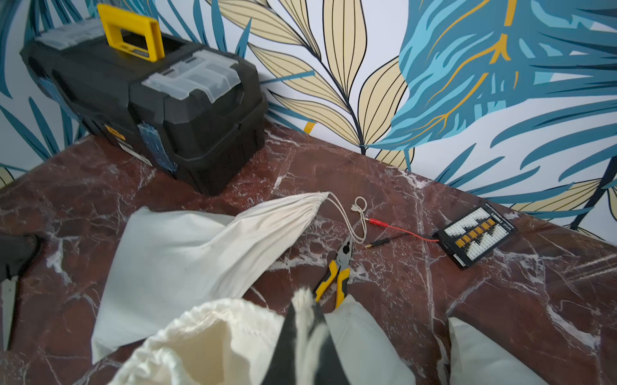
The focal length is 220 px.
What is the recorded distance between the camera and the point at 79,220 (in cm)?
38.5

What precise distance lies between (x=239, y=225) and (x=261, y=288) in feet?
0.385

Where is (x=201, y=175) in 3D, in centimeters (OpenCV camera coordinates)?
(-17.1, -2.1, 36.7)

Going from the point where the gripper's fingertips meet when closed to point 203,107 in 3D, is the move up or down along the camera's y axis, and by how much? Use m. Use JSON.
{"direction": "up", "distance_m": 0.160}

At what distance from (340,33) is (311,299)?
423mm

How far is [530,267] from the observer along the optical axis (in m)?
0.376

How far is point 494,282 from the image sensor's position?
35.7 cm

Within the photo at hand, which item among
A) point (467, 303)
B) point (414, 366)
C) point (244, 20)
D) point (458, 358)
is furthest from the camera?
point (244, 20)

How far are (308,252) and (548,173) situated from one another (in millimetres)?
462

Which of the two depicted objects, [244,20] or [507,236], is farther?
[244,20]

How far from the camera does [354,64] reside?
408 millimetres

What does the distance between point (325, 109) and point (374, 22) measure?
0.578 feet

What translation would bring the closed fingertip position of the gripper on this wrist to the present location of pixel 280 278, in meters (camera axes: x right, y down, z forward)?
(-0.038, 0.081, 0.249)

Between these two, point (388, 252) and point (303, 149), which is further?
point (303, 149)

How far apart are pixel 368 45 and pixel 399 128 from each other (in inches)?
6.45

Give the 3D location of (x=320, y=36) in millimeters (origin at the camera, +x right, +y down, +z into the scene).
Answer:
(31, -262, 399)

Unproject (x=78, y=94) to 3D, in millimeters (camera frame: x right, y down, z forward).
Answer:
(-395, -155, 379)

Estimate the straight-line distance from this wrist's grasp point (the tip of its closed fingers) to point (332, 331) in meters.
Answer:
0.087

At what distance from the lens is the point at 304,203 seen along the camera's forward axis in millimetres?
296

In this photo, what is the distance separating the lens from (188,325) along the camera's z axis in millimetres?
113

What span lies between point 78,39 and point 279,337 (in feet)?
1.925

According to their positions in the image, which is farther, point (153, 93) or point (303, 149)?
point (303, 149)

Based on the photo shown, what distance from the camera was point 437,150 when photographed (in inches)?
17.88

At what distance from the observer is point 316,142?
535mm

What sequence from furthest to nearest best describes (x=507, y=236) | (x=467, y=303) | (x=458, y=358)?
(x=507, y=236)
(x=467, y=303)
(x=458, y=358)

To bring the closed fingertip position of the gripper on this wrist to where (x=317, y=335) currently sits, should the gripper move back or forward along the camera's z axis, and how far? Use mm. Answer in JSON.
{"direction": "back", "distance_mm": 23}

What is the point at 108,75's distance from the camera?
12.89 inches
